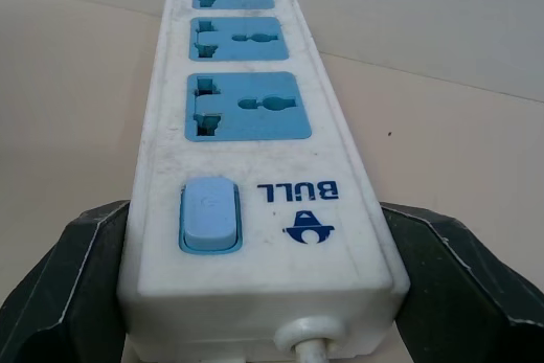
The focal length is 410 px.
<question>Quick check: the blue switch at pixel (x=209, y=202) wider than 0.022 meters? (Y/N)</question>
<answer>N</answer>
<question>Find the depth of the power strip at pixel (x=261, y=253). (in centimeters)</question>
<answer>The depth is 7.9 centimeters.</answer>
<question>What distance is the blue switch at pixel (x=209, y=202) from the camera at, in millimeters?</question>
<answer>I'd estimate 84 millimeters.</answer>
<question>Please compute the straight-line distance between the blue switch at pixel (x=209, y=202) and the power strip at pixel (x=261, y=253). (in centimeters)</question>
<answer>Around 1.5 centimeters.</answer>
